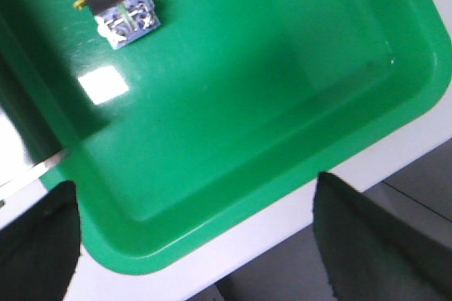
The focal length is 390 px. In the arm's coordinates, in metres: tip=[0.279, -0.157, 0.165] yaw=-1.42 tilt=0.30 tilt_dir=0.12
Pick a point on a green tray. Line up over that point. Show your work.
Green tray: pixel (301, 44)
Spot straight below the gripper: (198, 132)
Offset right in the image ≈ 0.073 m
Offset up in the image ≈ 0.058 m
Image right, in the arm's axes = (cos(yaw), sin(yaw)) = (cos(-1.42), sin(-1.42)) = (0.150, -0.989)
Image up, in the arm's axes = (-sin(yaw), cos(yaw)) = (0.989, 0.150)
Move = offset right · image right + offset up · image up = 0.073 · (0.150, -0.989) + 0.058 · (0.989, 0.150) = (0.068, -0.063) m
Goal = tip + move = (0.279, -0.157) + (0.068, -0.063) = (0.347, -0.220) m
Distance to move = √(0.068² + (-0.063)²) = 0.093 m
Already lined up (within 0.02 m)? 0.093 ≥ 0.02, so no
